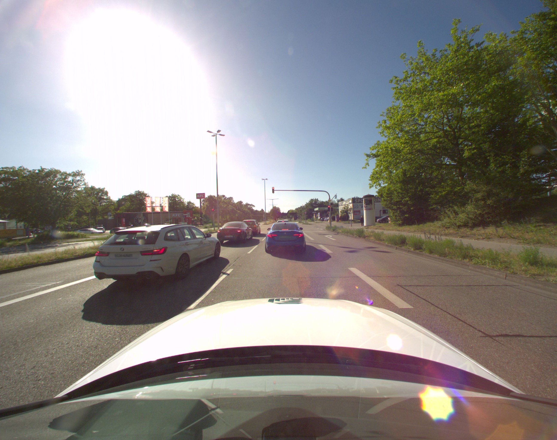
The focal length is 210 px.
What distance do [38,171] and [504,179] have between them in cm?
4186

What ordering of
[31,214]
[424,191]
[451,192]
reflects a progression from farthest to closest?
[31,214] → [424,191] → [451,192]

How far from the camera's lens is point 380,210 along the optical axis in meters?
56.8

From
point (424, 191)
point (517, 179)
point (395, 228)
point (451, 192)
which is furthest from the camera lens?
point (395, 228)

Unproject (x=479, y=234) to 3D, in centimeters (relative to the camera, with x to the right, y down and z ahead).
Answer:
(1013, 80, 1069)

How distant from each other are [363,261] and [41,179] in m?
34.5

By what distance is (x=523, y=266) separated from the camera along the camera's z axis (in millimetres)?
5114

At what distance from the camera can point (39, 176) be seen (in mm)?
23691

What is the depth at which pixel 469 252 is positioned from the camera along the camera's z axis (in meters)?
7.15

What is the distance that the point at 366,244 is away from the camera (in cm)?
1241

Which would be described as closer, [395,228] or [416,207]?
[416,207]

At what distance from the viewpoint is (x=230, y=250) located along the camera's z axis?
10.5 m

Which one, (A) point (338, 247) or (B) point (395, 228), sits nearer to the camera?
(A) point (338, 247)

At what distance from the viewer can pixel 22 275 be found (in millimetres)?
6457

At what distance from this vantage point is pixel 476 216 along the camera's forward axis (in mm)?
12514

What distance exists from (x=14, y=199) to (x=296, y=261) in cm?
2981

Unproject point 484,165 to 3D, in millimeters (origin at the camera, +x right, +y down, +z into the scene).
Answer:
(13624, -3522, 14074)

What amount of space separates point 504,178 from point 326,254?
13077 mm

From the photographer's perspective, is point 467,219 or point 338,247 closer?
point 338,247

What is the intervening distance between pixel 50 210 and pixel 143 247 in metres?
31.7

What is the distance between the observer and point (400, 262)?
7.24 meters

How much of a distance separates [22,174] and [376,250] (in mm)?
34243

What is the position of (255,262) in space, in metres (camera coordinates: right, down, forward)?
(-0.98, 1.57, 7.63)
